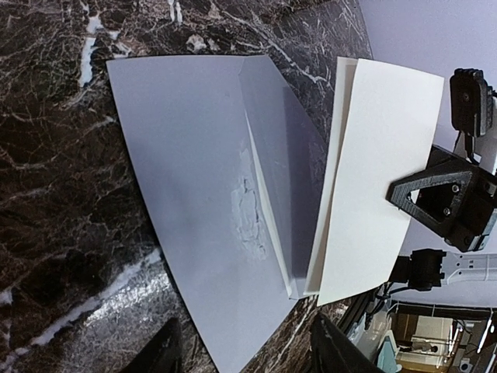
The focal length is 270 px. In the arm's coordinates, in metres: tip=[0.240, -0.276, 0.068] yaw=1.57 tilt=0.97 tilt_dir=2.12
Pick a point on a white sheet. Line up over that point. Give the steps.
White sheet: at (396, 99)
Spot straight below the gripper: (162, 293)
Gap right in the picture ≈ 0.100 m
Gap up in the picture ≈ 0.110 m
Picture right, in the arm's axes = (cos(yaw), sin(yaw)) = (cos(1.57), sin(1.57)) = (0.001, 1.000)
Picture up, in the arm's axes = (-sin(yaw), cos(yaw)) = (-1.000, 0.001)
Move = gap right × picture right + gap up × picture up = 0.100 × (0.001, 1.000) + 0.110 × (-1.000, 0.001) = (-0.110, 0.100) m
Goal = tip + move = (0.240, -0.276) + (-0.110, 0.100) = (0.130, -0.176) m
Distance to move = √((-0.110)² + 0.100²) = 0.149 m
Lined up before the move (within 0.02 m)? 0.149 ≥ 0.02, so no
